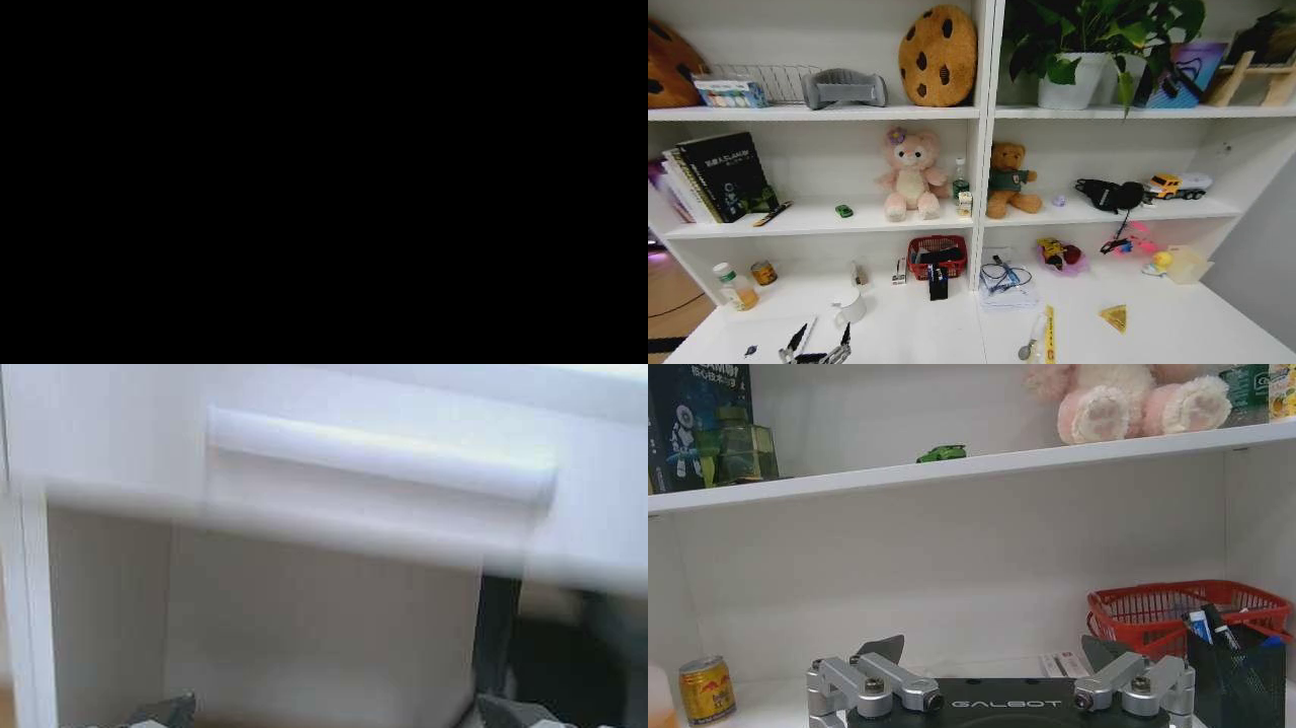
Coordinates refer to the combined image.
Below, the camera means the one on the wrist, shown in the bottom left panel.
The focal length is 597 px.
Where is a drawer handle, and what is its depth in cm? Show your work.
Position in the image: (384, 451)
Opposite edges: (210, 433), (553, 482)
Size in pixels = sqrt((553 - 210)^2 + (482 - 433)^2) = 346 px
Physical size ≈ 21.9 cm
Distance from the camera = focal length * physical size / size in pixels = 597 * 21.9 / 346 = 37.8 cm
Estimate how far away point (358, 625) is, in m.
1.003
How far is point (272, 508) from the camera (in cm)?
39.8
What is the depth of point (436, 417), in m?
0.368
